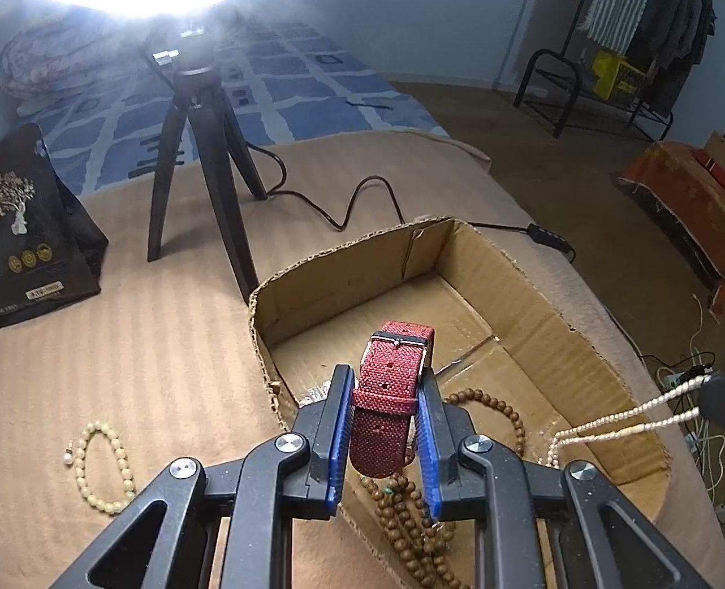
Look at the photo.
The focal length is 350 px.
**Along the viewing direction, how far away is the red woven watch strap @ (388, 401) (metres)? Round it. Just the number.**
0.10

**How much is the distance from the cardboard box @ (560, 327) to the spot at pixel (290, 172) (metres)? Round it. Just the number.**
0.31

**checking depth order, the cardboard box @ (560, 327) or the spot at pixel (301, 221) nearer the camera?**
cardboard box @ (560, 327)

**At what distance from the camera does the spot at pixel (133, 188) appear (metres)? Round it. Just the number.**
0.32

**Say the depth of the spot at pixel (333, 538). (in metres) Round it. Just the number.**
0.17

